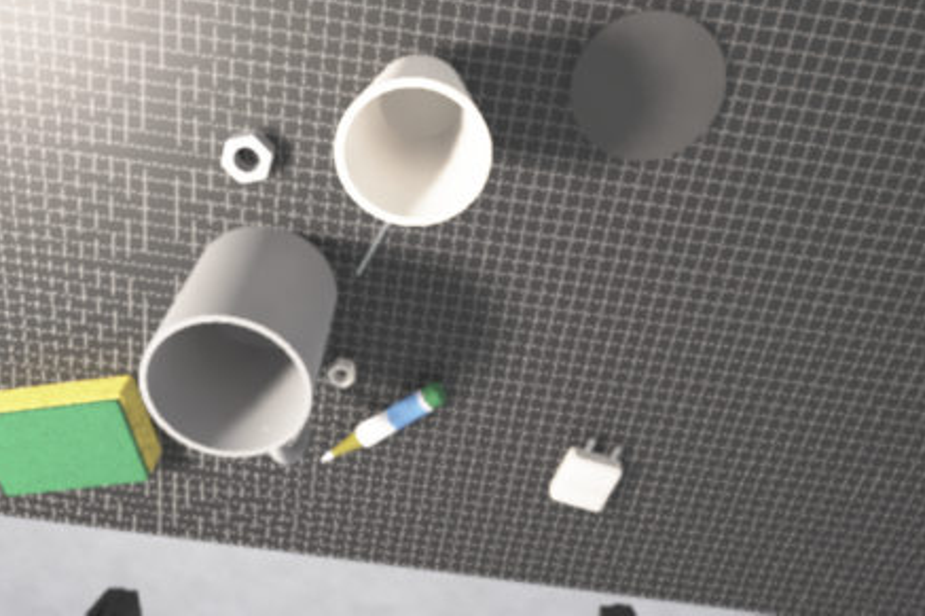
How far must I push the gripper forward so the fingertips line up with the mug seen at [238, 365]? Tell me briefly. Around 33.6 centimetres to go.
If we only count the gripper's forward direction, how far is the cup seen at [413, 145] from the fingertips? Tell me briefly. Approximately 34.8 centimetres.
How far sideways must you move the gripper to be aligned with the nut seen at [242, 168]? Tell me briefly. Close to 10.5 centimetres to the left.
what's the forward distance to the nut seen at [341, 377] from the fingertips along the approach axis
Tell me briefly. Roughly 36.1 centimetres.
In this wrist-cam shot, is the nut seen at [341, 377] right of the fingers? no
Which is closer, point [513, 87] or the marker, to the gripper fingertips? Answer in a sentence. Point [513, 87] is closer.
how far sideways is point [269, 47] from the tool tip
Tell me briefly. 8.5 centimetres to the left or so.
